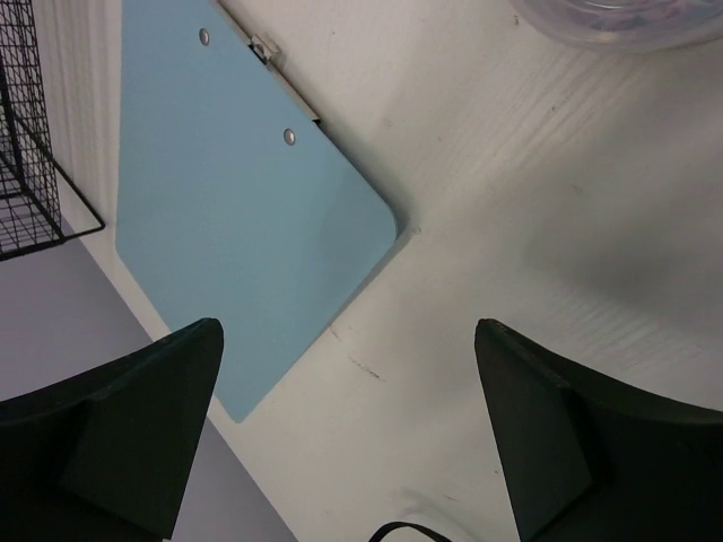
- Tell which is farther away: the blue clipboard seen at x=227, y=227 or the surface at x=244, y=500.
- The surface at x=244, y=500
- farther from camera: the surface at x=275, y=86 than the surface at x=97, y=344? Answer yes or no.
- No
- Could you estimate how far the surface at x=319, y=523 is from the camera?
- 377 mm
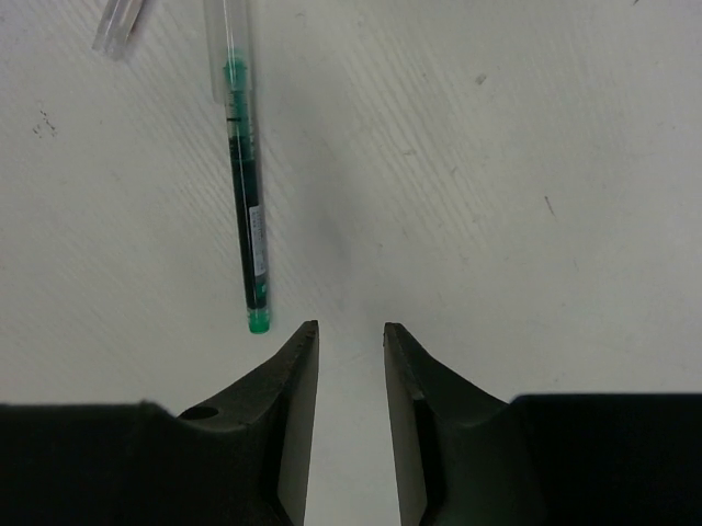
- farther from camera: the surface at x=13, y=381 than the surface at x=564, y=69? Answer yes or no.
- Yes
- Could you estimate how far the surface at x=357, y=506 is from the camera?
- 248 mm
